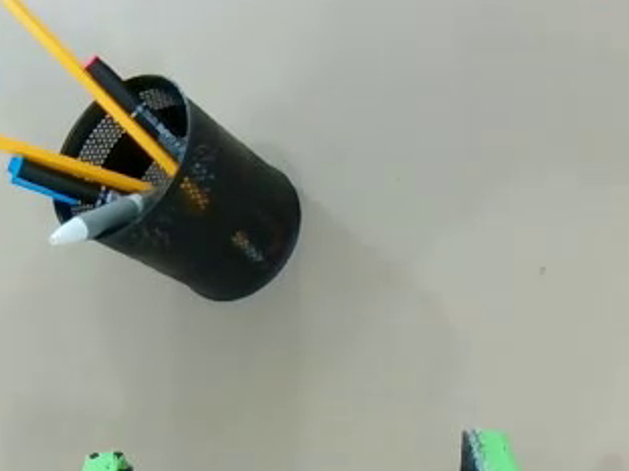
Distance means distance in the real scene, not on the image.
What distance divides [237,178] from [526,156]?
0.444 ft

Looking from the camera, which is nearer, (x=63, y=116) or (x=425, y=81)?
(x=425, y=81)

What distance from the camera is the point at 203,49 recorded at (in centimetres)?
46.2

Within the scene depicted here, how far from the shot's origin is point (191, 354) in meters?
0.38

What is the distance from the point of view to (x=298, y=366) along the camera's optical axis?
0.35m

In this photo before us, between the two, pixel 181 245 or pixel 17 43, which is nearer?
pixel 181 245

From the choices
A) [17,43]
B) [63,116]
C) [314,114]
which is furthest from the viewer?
[17,43]

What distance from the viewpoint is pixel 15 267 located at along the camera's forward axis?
0.48 m

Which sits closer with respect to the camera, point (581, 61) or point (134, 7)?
point (581, 61)

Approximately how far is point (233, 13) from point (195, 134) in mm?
183

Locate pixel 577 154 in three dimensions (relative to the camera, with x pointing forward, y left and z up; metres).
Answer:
(0.324, -0.121, 0.039)

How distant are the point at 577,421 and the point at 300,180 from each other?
189mm

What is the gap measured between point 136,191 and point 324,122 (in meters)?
0.11

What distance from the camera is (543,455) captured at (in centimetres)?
28.4

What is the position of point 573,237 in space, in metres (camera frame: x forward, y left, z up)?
(0.311, -0.114, 0.001)

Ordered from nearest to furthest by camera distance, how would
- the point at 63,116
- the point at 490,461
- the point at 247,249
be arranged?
the point at 490,461
the point at 247,249
the point at 63,116

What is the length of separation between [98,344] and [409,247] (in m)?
0.20

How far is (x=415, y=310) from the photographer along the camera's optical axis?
33.4cm

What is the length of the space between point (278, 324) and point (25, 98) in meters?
0.32

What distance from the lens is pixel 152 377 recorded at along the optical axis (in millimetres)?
390

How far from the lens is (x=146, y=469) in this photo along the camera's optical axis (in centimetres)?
37.1

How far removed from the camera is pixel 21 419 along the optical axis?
1.401 ft

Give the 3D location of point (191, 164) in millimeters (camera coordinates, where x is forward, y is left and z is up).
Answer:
(305, 52, 30)
